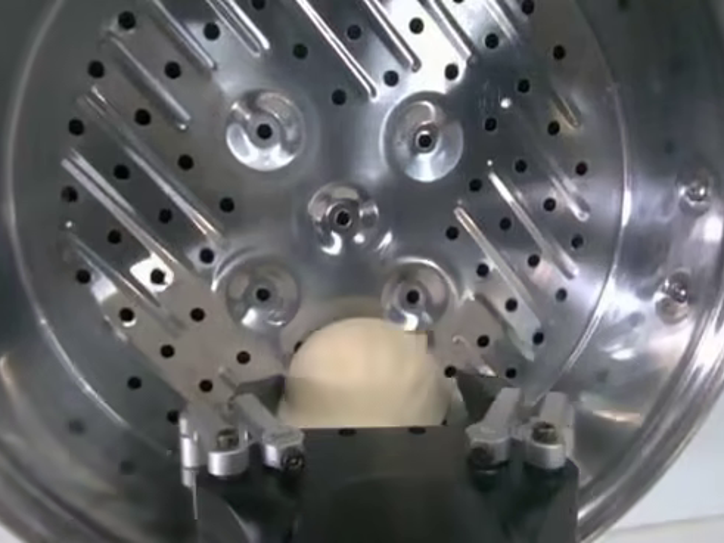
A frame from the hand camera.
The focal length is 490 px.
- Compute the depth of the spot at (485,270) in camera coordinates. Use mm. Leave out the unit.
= 237
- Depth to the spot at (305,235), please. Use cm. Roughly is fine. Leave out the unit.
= 22
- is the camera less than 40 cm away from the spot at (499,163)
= Yep
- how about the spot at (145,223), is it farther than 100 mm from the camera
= Yep
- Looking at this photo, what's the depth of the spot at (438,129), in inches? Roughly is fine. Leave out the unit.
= 9
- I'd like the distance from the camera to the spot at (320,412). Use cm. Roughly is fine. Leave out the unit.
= 23
